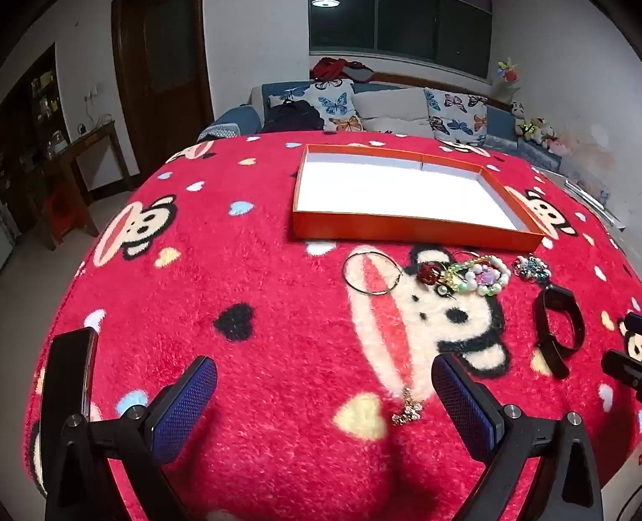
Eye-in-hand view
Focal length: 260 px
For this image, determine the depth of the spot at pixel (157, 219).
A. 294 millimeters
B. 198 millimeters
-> A.
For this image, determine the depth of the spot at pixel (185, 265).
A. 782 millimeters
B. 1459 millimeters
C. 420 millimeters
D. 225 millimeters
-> D.
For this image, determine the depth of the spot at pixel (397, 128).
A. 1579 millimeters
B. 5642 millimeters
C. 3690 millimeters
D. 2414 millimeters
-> A.
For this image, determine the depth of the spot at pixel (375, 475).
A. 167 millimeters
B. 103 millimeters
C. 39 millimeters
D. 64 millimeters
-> B.
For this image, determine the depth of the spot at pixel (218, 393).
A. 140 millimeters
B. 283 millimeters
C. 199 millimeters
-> A.
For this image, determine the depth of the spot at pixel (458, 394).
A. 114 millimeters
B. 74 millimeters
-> B.
